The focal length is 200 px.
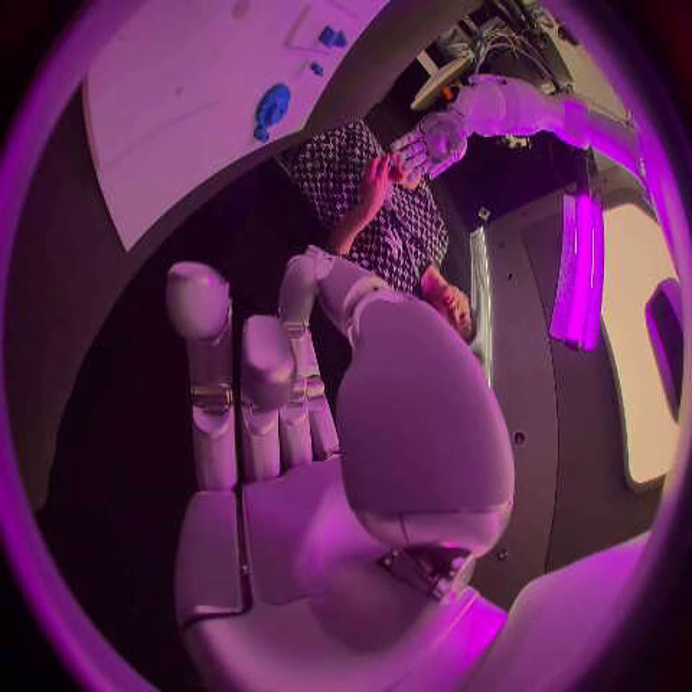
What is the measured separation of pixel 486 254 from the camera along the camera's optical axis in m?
1.903

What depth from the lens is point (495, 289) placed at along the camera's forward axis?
5.480 feet

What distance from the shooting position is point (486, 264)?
1.863 metres

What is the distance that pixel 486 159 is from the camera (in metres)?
1.531

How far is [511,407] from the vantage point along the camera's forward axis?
1177 mm

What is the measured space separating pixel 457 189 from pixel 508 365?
185.9cm

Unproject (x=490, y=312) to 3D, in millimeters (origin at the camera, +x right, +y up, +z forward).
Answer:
(1527, 257, 1643)

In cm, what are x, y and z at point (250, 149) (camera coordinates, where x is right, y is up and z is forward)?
(-15.4, 26.1, 24.2)

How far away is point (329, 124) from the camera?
41.7cm

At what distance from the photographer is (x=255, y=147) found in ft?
0.822

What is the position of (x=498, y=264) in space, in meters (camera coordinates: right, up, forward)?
(1.767, 0.716, 1.717)

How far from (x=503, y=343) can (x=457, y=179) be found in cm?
172.6

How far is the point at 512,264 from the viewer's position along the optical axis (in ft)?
5.048

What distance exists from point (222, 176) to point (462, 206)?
285.4 cm

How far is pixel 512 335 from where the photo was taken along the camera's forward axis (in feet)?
4.464
